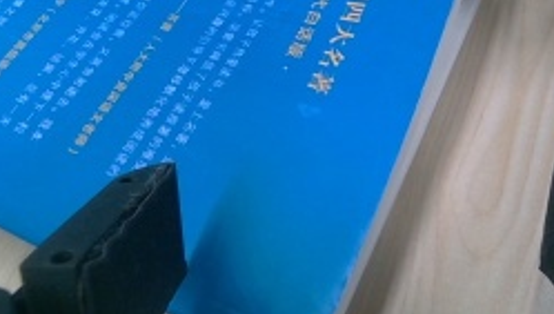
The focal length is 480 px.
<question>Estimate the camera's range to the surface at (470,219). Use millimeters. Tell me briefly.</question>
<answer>The surface at (470,219) lies at roughly 143 millimeters from the camera.</answer>
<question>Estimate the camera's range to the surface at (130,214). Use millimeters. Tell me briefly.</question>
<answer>The surface at (130,214) lies at roughly 77 millimeters from the camera.</answer>
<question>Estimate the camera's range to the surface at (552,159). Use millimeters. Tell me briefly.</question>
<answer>The surface at (552,159) lies at roughly 150 millimeters from the camera.</answer>
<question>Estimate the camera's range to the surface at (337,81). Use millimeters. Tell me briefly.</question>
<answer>The surface at (337,81) lies at roughly 134 millimeters from the camera.</answer>
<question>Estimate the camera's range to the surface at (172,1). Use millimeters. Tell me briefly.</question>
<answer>The surface at (172,1) lies at roughly 160 millimeters from the camera.</answer>
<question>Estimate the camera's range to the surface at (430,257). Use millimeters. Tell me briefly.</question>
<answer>The surface at (430,257) lies at roughly 139 millimeters from the camera.</answer>
